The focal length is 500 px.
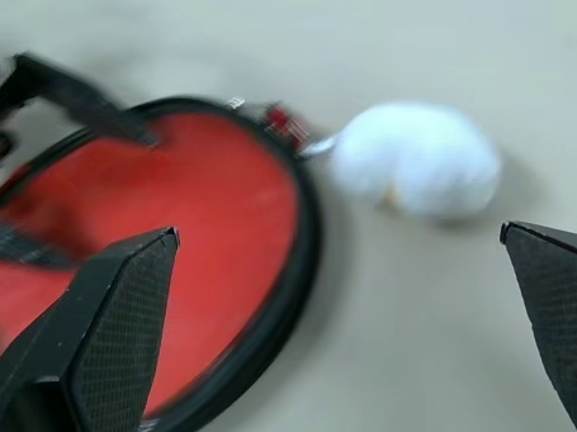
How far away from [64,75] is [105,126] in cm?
3.1

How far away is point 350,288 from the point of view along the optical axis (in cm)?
19.7

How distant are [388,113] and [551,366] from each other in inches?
5.04

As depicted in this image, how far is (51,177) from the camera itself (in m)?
0.238

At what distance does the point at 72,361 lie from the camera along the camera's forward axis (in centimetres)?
6.1

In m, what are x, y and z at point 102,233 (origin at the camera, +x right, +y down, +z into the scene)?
(-0.085, 0.008, 0.224)

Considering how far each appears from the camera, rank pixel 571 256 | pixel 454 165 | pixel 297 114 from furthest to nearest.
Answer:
pixel 297 114 > pixel 454 165 > pixel 571 256

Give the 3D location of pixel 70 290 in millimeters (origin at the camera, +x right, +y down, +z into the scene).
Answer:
(-32, 11, 72)

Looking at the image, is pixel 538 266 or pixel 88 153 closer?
pixel 538 266

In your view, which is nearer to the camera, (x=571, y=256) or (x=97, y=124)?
(x=571, y=256)

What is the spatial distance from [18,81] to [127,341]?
20.6cm

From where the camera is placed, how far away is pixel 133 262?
8.0cm

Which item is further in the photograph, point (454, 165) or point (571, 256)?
point (454, 165)

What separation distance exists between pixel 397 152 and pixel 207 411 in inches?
4.51

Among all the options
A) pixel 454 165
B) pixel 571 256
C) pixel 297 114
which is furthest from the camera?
pixel 297 114

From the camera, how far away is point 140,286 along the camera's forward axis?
0.271 feet

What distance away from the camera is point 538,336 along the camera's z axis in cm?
9.2

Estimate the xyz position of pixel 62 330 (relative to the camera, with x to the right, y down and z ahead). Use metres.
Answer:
(-0.030, 0.015, 0.065)

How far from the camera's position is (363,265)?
201mm

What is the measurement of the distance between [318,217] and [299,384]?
0.064 metres

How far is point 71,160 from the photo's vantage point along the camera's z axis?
0.241 meters

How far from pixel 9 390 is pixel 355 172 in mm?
156

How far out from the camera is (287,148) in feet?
0.711
